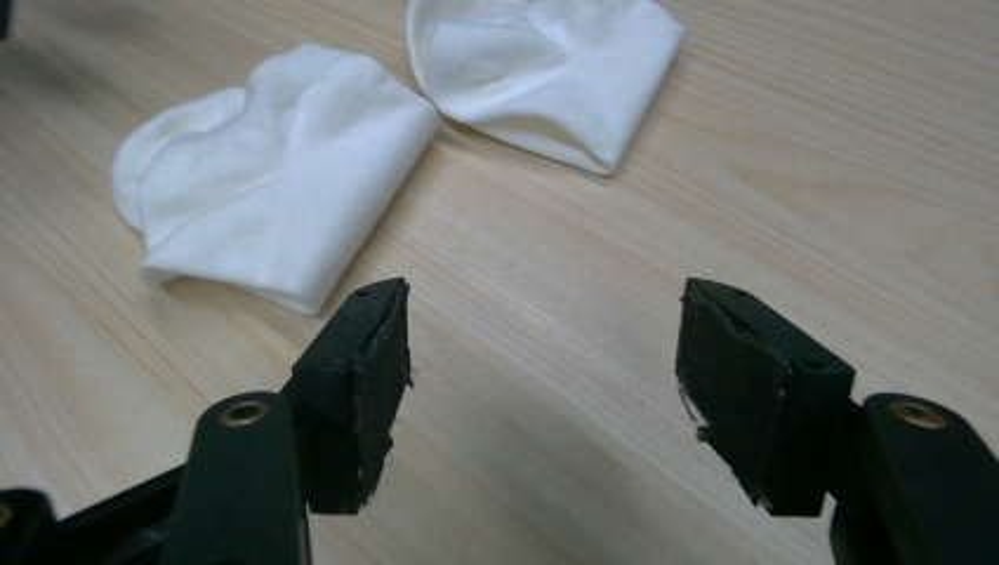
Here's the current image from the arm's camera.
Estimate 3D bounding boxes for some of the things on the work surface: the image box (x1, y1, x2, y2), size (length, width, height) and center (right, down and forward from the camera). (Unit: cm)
1. white baby mitten: [113, 45, 438, 313], [10.3, 8.2, 3.0], [-8.2, -3.8, 16.0] cm

